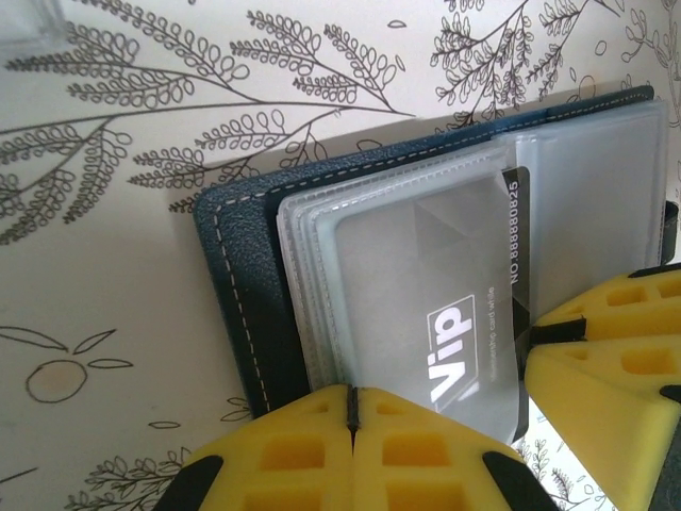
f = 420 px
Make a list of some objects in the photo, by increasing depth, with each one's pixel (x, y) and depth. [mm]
clear plastic object: [399, 280], 90 mm
clear plastic object: [599, 179], 124 mm

